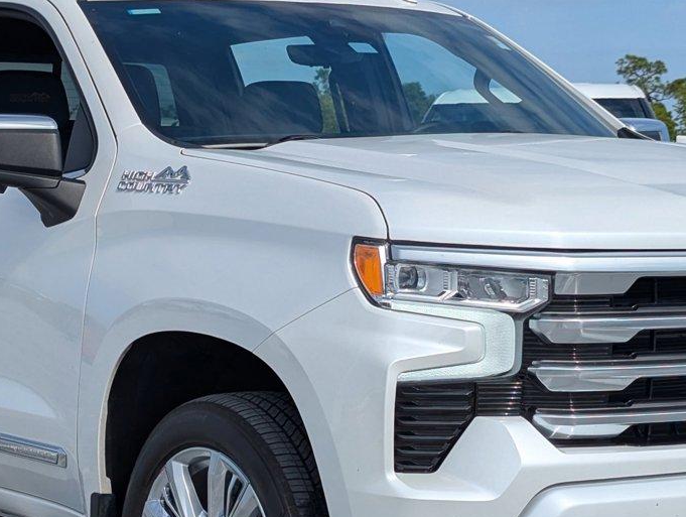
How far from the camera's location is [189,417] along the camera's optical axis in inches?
181

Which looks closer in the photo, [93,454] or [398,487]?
[398,487]

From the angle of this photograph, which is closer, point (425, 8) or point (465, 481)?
point (465, 481)

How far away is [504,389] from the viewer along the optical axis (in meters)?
4.06

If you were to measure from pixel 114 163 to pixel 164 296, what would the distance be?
518 mm

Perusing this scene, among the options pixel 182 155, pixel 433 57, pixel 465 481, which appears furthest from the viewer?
pixel 433 57

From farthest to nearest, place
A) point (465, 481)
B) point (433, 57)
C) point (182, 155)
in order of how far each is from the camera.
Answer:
1. point (433, 57)
2. point (182, 155)
3. point (465, 481)

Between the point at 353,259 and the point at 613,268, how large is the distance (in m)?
0.57

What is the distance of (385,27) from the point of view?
20.1 ft

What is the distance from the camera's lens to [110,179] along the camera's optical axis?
16.4 ft

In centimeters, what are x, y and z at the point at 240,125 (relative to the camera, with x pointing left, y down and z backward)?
(28, -37, -526)

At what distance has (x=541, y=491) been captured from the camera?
403cm

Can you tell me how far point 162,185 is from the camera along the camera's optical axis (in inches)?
190

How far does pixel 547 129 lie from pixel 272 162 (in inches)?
54.5

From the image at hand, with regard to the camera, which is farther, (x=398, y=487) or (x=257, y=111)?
(x=257, y=111)

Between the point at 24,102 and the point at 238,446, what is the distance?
1.86 m

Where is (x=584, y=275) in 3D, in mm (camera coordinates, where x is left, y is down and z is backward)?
(-515, 36, -4064)

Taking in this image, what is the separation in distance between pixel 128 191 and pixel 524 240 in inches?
50.4

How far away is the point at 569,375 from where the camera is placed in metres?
4.06

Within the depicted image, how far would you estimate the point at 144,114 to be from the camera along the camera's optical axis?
515 cm

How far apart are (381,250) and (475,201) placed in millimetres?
249

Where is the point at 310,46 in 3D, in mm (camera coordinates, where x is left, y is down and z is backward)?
(99, -648, -5822)

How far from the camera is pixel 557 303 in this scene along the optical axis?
4.08 meters
